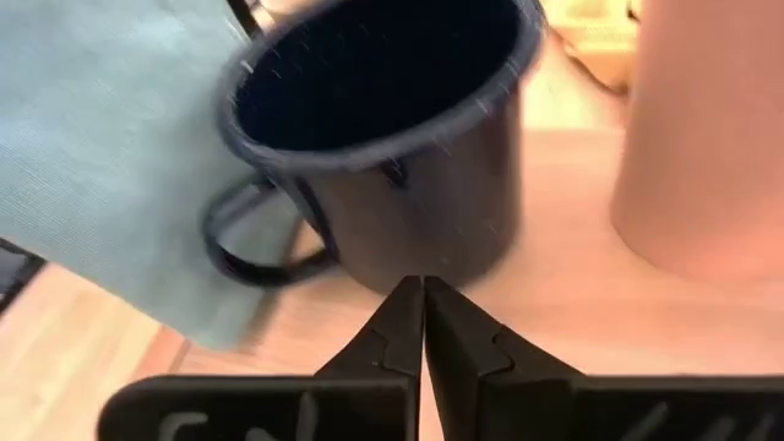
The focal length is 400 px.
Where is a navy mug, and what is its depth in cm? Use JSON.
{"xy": [369, 97], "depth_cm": 19.2}
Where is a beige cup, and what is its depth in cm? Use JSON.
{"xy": [698, 202], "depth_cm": 11.6}
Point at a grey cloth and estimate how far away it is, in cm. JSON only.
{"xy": [118, 163], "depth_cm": 13.3}
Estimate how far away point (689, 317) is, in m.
0.141
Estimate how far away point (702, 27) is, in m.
0.084
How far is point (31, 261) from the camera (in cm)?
32.6
